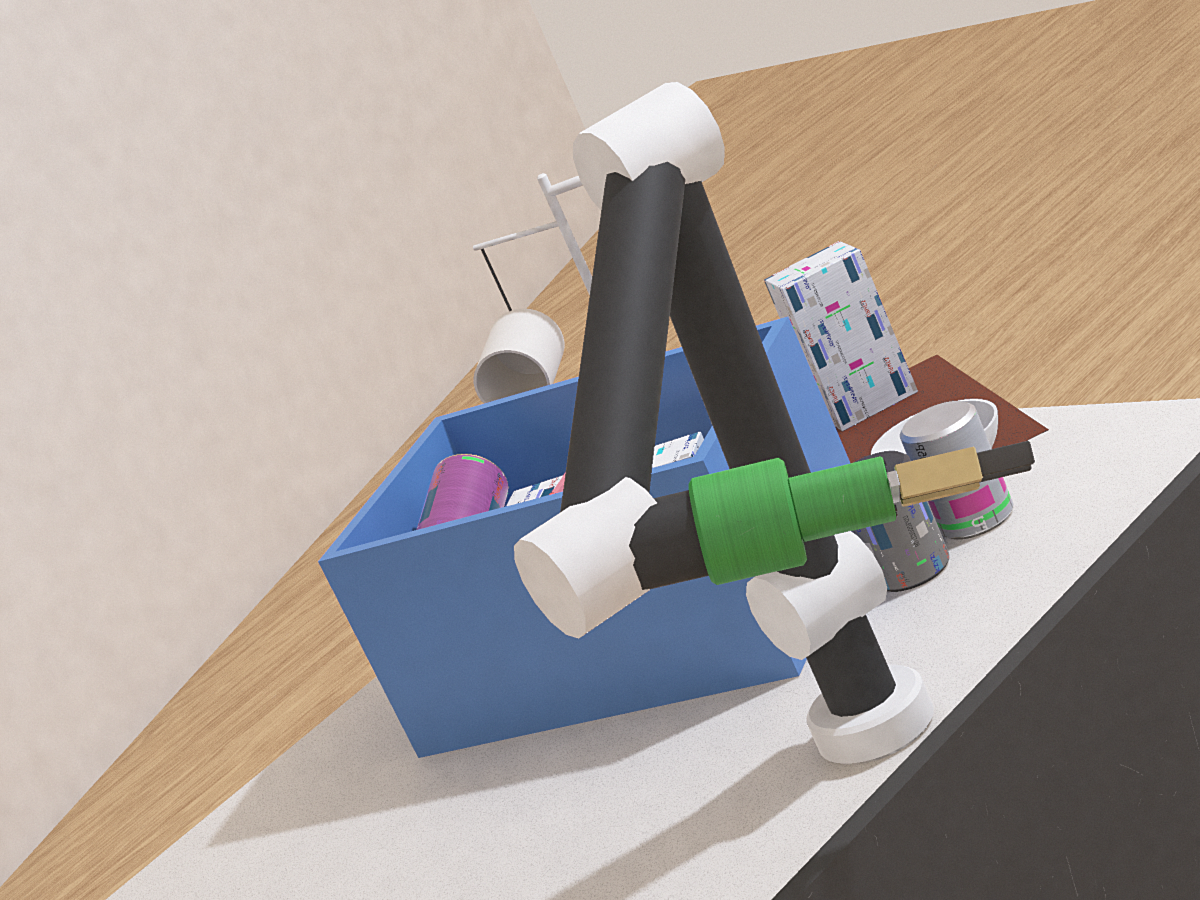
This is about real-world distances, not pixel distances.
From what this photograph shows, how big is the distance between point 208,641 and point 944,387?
10.435 ft

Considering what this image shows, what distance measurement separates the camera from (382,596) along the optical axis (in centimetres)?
227.0

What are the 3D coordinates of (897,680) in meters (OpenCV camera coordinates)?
(0.241, 0.187, 2.010)

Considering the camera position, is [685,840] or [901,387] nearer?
[685,840]

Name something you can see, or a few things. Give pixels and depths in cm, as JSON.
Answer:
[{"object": "box", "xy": [843, 333], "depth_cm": 262.3}, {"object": "mug", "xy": [518, 355], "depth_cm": 270.7}]

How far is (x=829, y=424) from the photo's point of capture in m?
2.378

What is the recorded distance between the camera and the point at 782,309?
103.78 inches

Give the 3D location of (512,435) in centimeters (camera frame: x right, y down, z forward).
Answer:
(-8.8, -1.5, 249.1)

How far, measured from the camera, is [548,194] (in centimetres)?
260.8

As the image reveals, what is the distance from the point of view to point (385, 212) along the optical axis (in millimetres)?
6503

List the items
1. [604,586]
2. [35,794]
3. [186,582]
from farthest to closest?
1. [186,582]
2. [35,794]
3. [604,586]

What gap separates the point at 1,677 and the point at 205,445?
895 millimetres

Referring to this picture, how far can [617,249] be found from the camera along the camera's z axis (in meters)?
1.747

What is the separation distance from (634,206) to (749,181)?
5.542m

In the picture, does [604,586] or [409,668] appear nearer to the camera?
[604,586]

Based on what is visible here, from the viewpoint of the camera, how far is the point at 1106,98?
652.3 centimetres

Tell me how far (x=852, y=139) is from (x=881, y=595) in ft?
17.565

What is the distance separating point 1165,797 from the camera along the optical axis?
1.918 meters
